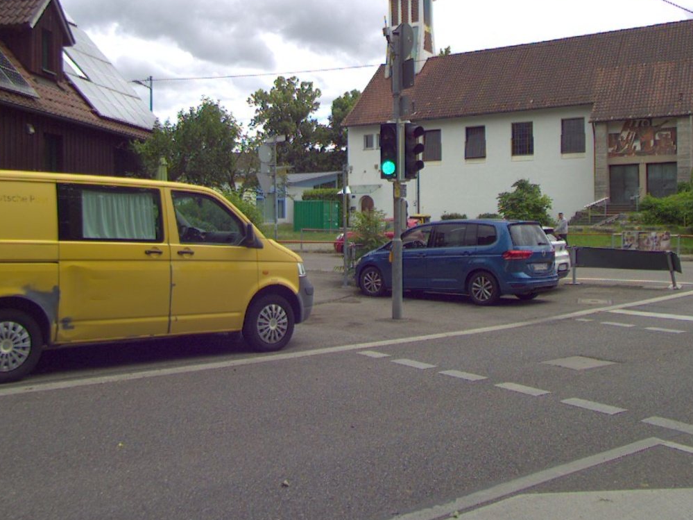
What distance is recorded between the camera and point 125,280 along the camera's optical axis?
22.6ft

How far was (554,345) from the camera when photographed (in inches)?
333

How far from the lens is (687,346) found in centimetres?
841

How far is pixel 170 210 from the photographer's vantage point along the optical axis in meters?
9.01

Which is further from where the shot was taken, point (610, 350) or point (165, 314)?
point (610, 350)

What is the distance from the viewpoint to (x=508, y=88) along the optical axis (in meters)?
47.7

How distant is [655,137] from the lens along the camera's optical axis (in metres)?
41.5

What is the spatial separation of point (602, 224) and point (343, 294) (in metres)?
22.5

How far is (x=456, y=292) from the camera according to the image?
14.6 metres

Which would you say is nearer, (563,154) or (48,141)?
(48,141)

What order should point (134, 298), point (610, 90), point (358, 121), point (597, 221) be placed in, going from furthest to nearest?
point (358, 121) > point (610, 90) > point (597, 221) > point (134, 298)

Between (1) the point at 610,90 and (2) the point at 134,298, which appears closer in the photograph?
(2) the point at 134,298

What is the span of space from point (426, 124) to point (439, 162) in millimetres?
2915

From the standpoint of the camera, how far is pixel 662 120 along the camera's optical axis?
4124 centimetres

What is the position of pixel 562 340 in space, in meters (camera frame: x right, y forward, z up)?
(2.70, 8.93, -0.96)

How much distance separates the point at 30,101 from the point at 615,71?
39.8m

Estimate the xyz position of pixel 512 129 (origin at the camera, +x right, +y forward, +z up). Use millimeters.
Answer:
(11265, 47261, 8624)

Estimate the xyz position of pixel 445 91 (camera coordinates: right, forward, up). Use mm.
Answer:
(7231, 50290, 11933)

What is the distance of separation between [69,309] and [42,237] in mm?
728

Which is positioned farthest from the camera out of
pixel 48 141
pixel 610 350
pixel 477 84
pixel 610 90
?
pixel 477 84

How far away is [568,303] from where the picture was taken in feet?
41.2

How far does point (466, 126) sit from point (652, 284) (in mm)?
34574

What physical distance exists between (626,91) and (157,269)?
136 feet
